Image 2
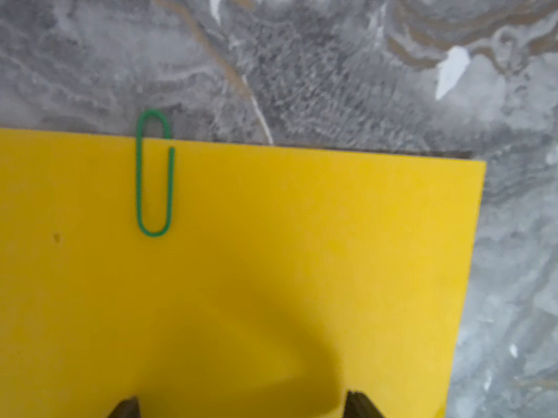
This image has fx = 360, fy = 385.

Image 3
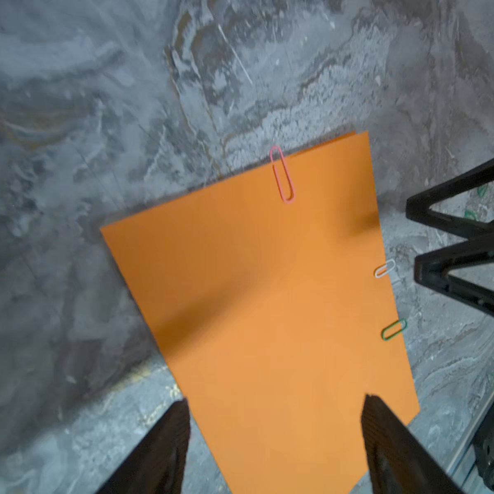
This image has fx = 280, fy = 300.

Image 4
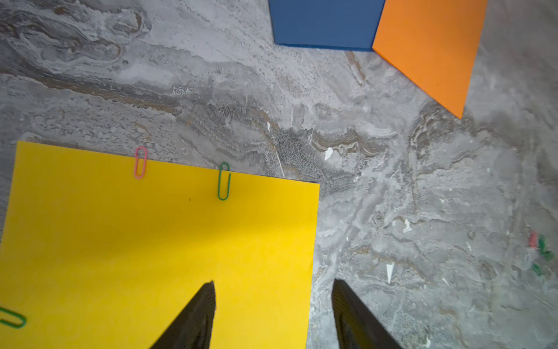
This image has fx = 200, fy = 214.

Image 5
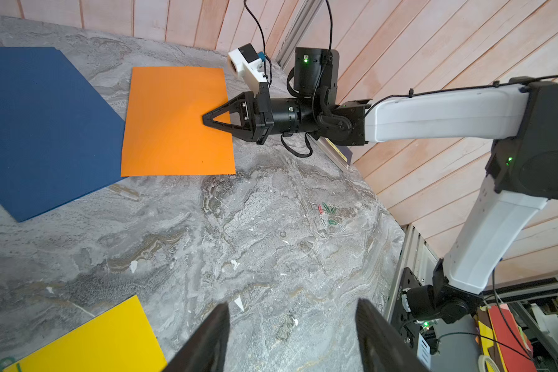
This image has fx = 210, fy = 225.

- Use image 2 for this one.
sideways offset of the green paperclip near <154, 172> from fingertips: 2 cm to the left
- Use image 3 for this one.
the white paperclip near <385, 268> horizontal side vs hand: right
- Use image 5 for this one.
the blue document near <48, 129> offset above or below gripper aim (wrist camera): 4 cm up
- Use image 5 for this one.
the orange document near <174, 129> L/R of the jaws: left
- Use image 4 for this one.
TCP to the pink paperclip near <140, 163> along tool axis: 7 cm
